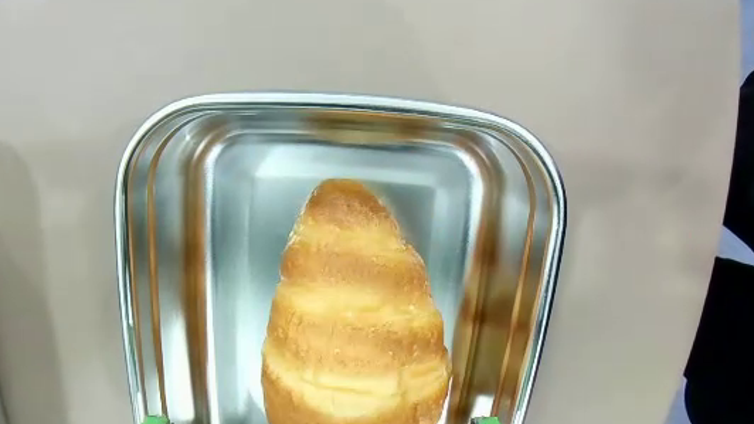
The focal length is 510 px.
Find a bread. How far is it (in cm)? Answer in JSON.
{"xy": [356, 363], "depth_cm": 15.8}
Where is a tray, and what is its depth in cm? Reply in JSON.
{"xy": [221, 169], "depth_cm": 18.5}
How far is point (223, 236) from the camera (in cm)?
19.3
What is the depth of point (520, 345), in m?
0.15
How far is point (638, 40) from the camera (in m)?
0.16
